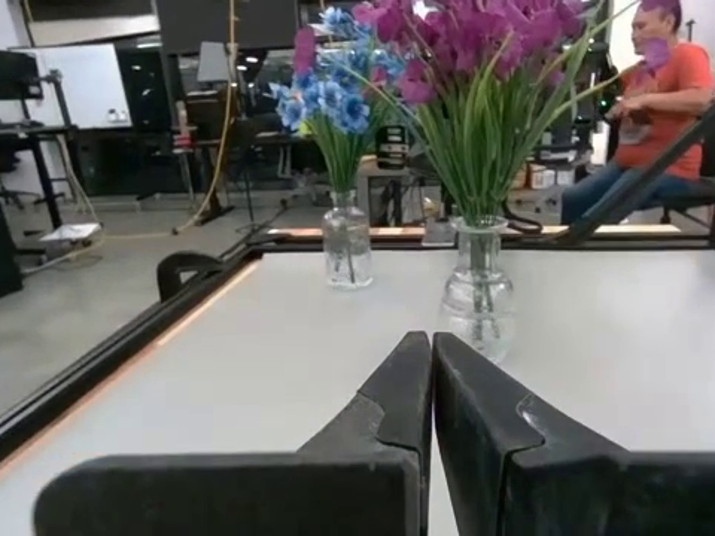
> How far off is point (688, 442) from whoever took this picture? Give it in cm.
about 32.8 cm
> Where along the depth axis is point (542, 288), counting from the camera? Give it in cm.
about 60.2 cm
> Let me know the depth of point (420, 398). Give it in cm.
about 7.2 cm
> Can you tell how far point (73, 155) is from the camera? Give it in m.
about 5.118 m
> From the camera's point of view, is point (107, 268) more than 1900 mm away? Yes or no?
yes
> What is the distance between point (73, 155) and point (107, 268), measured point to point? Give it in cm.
about 201.3 cm
